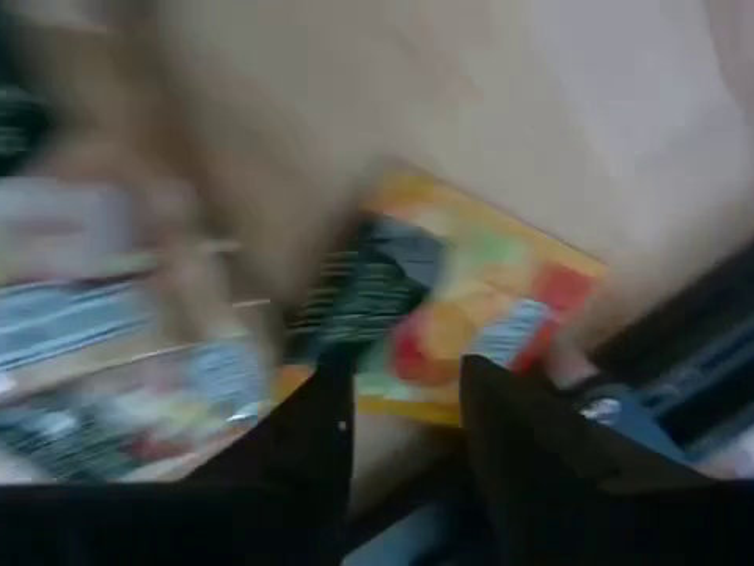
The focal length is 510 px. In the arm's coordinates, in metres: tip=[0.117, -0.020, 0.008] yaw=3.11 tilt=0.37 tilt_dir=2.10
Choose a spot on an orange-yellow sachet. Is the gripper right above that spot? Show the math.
Orange-yellow sachet: pixel (461, 321)
Going straight down, the gripper lands at: (388, 315)
Gap right in the picture ≈ 0.020 m
Gap up in the picture ≈ -0.007 m
Picture right, in the arm's axes = (cos(yaw), sin(yaw)) = (cos(3.11), sin(3.11)) = (-1.000, 0.032)
Picture up, in the arm's axes = (-sin(yaw), cos(yaw)) = (-0.032, -1.000)
Move = gap right × picture right + gap up × picture up = 0.020 × (-1.000, 0.032) + (-0.007) × (-0.032, -1.000) = (-0.020, 0.008) m
Target = tip + move = (0.117, -0.020) + (-0.020, 0.008) = (0.097, -0.012) m
Length of the move = √((-0.020)² + 0.008²) = 0.022 m
Lined up (within 0.02 m)? 0.022 ≥ 0.02, so no
